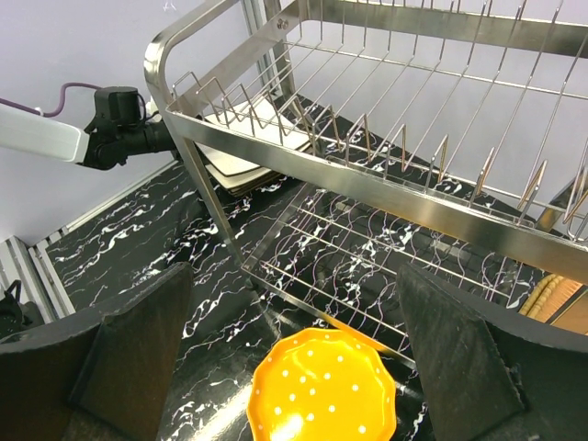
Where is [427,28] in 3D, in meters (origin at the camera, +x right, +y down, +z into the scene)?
(0.144, -0.217, 0.394)

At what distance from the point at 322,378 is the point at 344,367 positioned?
1.35 inches

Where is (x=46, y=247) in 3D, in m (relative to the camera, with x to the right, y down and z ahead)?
(-0.544, 0.050, 0.771)

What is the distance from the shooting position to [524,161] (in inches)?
22.80

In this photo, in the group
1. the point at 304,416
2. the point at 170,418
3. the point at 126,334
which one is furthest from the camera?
the point at 170,418

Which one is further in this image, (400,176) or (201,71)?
(201,71)

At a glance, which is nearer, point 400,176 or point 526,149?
point 526,149

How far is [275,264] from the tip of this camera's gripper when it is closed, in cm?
50.9

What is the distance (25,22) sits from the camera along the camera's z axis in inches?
24.08

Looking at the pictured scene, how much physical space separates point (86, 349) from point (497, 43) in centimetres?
43.9

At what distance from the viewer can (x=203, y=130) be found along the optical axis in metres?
0.33

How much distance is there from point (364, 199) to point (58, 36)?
69.5cm

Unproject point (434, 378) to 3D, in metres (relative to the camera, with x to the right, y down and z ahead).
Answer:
(0.042, 0.048, 0.111)

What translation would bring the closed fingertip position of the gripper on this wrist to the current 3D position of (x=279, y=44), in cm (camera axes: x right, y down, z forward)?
(-2.1, -24.5, 29.9)

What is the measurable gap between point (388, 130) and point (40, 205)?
78.9 cm

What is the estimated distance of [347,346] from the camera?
0.52m

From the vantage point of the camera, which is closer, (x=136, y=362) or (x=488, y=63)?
(x=136, y=362)

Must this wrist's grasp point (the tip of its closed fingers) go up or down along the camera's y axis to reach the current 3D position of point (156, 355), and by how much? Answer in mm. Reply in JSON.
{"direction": "down", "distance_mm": 22}

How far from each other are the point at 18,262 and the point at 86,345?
2.818 ft

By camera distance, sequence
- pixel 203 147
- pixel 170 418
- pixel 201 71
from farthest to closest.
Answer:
1. pixel 201 71
2. pixel 203 147
3. pixel 170 418

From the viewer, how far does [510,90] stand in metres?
0.52

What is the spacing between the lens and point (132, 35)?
0.73 meters

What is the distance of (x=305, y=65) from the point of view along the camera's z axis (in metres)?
0.86

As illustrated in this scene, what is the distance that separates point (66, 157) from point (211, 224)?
0.916 feet

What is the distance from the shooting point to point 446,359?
0.10 meters

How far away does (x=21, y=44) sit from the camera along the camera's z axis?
0.62 m

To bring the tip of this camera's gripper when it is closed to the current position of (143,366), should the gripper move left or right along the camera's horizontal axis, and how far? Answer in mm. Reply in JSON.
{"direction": "left", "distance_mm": 43}
